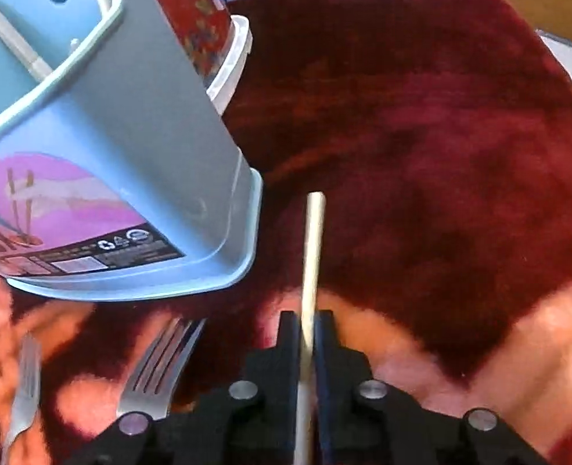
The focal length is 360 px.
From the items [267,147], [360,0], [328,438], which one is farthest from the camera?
[360,0]

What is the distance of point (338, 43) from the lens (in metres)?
0.21

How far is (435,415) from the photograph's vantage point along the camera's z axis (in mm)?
71

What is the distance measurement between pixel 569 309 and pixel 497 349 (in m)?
0.04

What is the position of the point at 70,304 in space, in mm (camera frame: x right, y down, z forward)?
(-116, 38, 164)

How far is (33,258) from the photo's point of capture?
124 mm

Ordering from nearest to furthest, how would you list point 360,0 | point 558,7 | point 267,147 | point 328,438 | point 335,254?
point 328,438, point 335,254, point 267,147, point 360,0, point 558,7

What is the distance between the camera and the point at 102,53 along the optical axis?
0.212ft

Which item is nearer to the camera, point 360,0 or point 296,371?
point 296,371

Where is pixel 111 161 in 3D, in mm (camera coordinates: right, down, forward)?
(-44, -18, 81)

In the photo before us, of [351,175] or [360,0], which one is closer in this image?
[351,175]

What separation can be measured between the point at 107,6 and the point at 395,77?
153 millimetres

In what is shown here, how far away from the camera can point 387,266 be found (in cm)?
13.0

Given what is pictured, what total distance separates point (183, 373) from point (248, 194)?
80mm

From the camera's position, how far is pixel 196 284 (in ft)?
0.47

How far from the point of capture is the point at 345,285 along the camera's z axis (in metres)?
0.13

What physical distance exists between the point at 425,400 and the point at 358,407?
4.4cm

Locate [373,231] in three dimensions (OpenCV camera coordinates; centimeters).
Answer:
(3.4, 0.0, 13.8)

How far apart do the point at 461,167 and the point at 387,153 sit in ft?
0.11

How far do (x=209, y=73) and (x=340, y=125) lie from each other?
0.08 meters

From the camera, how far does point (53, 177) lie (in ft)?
0.26

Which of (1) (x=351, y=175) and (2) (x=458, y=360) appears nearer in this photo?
(2) (x=458, y=360)

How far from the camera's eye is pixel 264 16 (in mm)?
254
